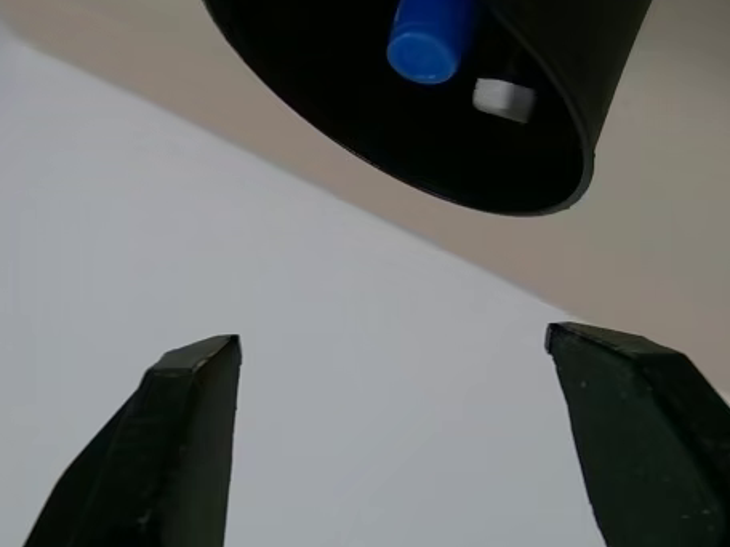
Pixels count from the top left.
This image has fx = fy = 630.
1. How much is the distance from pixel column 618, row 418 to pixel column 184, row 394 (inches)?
2.2
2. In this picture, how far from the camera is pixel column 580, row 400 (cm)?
9.7
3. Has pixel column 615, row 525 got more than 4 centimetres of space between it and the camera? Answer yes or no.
yes
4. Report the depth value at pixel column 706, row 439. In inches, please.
2.7
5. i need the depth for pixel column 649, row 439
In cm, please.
7.5
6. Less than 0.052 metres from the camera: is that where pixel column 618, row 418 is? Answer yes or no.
no
